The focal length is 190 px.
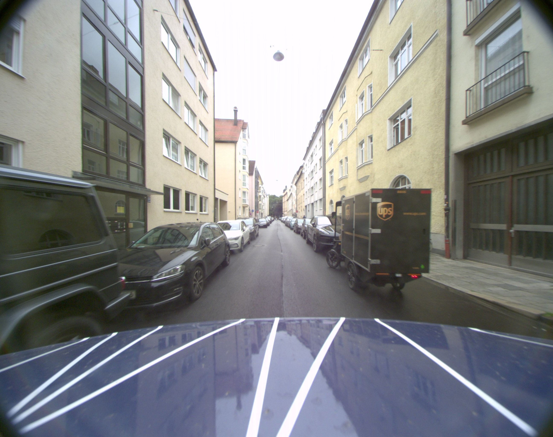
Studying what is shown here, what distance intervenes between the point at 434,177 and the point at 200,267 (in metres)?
8.54

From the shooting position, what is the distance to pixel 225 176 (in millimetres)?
27533

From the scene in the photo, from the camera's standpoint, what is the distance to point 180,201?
11345 millimetres

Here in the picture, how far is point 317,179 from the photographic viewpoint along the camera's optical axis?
28.0m

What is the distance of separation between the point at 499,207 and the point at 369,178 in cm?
733

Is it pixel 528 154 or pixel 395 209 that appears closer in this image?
pixel 395 209

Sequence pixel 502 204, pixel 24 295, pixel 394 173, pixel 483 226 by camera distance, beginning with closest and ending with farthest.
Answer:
pixel 24 295
pixel 502 204
pixel 483 226
pixel 394 173

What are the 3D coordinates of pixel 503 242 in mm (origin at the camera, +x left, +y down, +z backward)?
(-6261, 615, -5372)

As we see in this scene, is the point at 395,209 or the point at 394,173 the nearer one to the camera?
the point at 395,209

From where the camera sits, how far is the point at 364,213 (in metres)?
3.26

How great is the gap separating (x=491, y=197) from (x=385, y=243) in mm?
5452

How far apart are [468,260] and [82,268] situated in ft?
30.8

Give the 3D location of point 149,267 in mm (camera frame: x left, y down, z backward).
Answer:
(2178, 801, -3308)

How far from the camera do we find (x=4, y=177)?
413cm

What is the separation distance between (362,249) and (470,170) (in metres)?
6.00

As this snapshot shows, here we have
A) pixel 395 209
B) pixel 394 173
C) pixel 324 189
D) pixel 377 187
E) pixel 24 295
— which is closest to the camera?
pixel 24 295

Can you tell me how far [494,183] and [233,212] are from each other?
25.5 metres

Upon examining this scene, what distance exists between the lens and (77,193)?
549cm

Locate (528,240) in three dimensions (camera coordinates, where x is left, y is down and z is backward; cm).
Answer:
(-636, 50, -492)

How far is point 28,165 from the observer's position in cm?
442

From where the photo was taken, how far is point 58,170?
16.5ft

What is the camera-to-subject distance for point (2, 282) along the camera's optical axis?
4.27 ft

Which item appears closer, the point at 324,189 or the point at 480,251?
the point at 480,251
